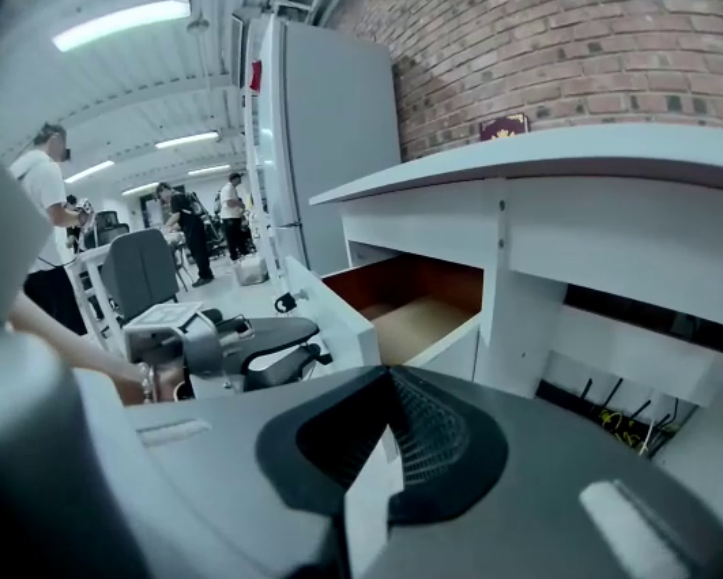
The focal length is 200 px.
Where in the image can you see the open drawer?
(414, 314)

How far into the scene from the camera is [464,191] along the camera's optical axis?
15.0 centimetres

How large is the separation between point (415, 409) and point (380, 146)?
2.999 feet

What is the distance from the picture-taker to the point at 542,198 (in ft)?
0.343

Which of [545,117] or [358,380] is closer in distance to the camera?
[358,380]

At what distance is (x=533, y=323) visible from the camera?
0.792ft

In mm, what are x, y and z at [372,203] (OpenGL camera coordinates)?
(14, 127, -288)

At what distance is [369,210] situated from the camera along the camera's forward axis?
301 millimetres

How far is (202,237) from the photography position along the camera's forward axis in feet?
8.959

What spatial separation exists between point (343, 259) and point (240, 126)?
445.2 cm

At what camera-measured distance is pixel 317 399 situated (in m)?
0.078

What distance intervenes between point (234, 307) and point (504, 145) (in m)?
2.232

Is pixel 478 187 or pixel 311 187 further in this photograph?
pixel 311 187

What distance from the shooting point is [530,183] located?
10.8cm

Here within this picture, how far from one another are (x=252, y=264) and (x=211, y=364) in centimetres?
257.1

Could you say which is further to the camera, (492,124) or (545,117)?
(492,124)

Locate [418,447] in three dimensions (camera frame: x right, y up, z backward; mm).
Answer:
(24, -75, -83)

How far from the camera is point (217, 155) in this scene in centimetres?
316.6
